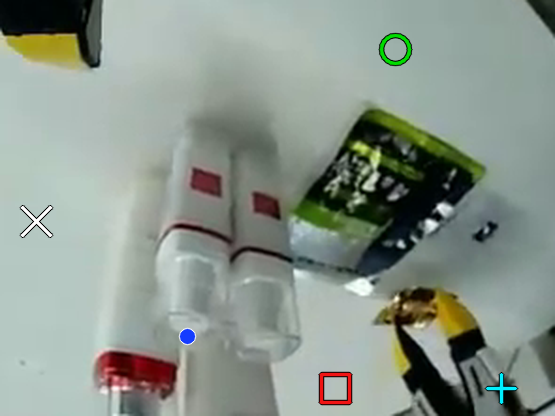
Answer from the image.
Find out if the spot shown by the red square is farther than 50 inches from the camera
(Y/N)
N
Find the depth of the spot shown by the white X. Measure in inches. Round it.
10 inches
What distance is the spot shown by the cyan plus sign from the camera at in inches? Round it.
10 inches
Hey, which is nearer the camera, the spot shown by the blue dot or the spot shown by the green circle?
the spot shown by the blue dot
